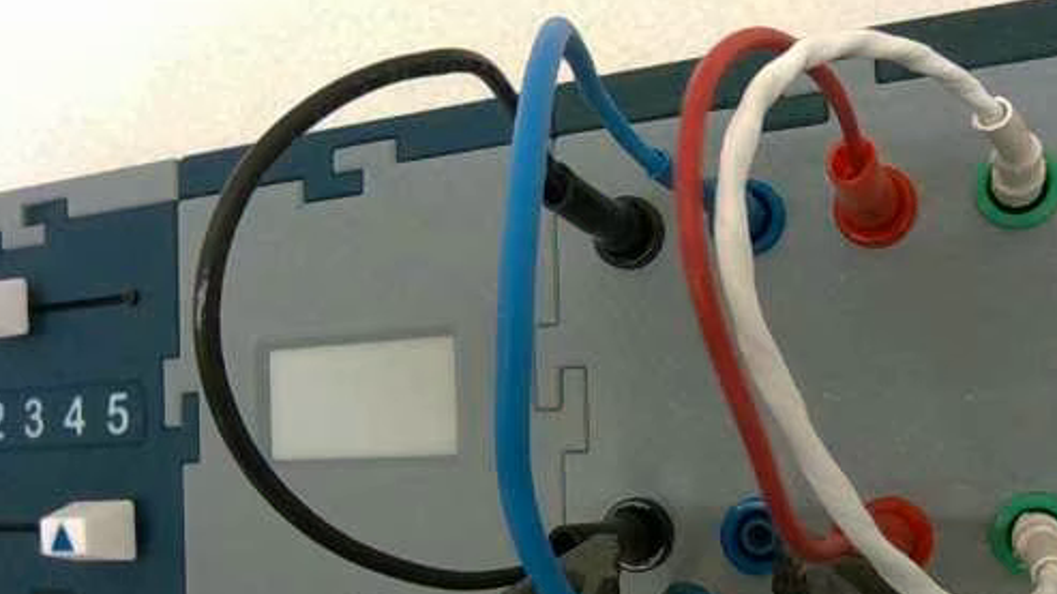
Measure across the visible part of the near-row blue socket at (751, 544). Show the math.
Actual span ≈ 1.3 cm
Edges: (738, 505), (761, 574)
Span in pixels = √((761 − 738)² + (574 − 505)²) = 73 px
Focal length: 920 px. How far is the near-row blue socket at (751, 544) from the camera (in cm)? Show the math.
Depth = focal length × actual span ÷ span in pixels = 920 × 1.3 ÷ 73 = 16.4 cm
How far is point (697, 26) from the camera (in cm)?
26.1
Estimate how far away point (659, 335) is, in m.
0.170
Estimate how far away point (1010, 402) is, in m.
0.148
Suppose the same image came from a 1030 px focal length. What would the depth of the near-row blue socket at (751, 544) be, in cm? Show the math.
Depth = focal length × actual span ÷ span in pixels = 1030 × 1.3 ÷ 73 = 18.3 cm
